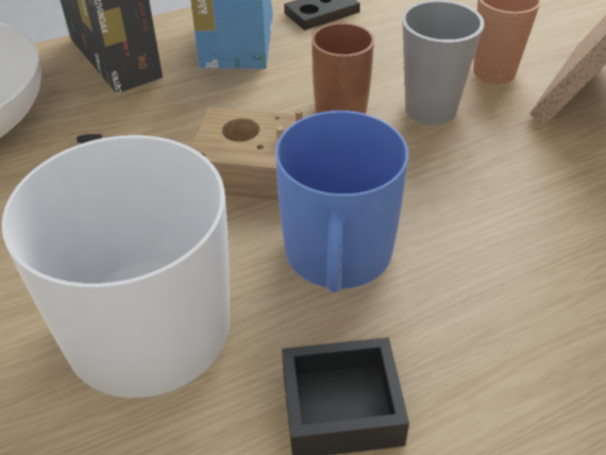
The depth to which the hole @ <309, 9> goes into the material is 0.4 inches.
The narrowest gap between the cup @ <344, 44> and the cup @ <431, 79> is 1.0 inches.
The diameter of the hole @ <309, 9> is 0.9 inches.
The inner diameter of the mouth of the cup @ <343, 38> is 2.2 inches.
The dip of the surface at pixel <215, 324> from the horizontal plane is 86 deg.
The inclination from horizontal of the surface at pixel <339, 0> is 0 deg.
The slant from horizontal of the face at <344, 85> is 88 deg.
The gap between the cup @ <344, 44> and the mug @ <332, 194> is 4.6 inches.
